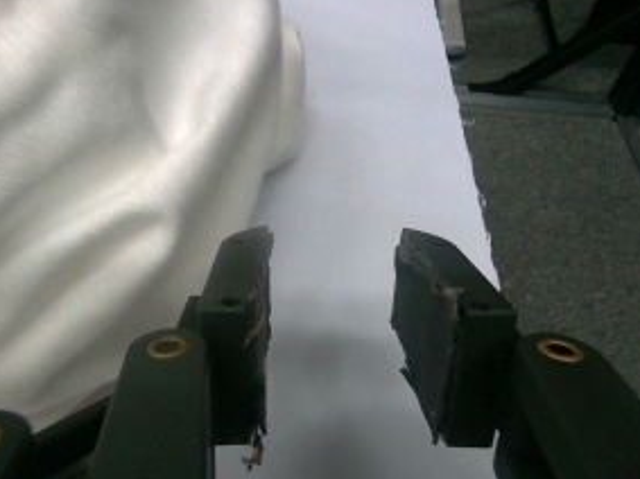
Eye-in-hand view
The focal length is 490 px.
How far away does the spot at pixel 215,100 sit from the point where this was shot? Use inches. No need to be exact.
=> 4 in
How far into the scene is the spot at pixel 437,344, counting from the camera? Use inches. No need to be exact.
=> 3 in
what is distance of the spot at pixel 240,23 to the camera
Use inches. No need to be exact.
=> 5 in
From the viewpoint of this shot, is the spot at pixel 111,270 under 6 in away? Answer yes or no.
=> Yes
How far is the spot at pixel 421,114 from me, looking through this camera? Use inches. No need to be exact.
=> 9 in
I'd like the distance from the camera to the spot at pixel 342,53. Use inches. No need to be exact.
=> 10 in
